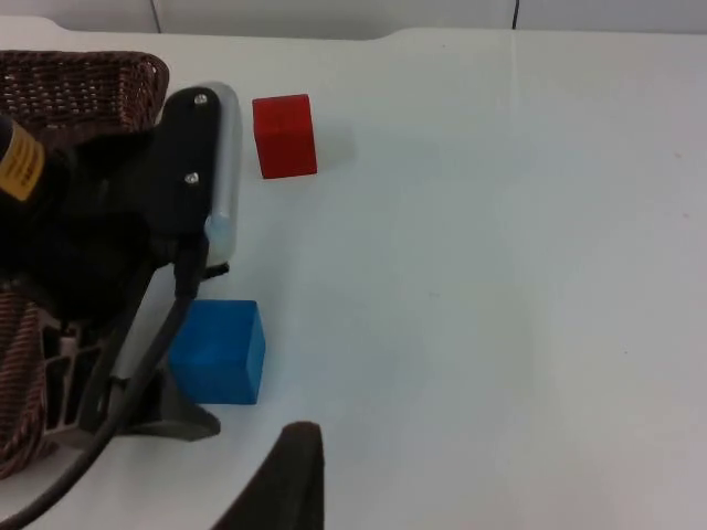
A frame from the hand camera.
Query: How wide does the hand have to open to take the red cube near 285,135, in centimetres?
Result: 4.8 centimeters
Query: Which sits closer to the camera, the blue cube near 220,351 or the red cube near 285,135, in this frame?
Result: the blue cube
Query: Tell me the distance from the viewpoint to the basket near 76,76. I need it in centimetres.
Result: 59.8 centimeters
